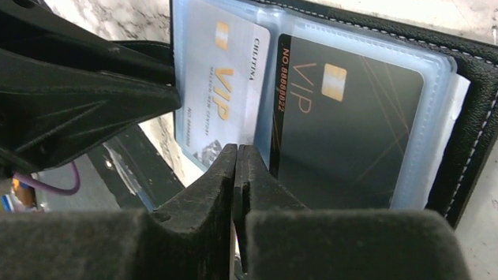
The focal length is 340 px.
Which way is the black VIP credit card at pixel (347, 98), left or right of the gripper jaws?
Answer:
right
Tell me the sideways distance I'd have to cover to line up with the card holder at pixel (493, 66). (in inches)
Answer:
2.6 to the right
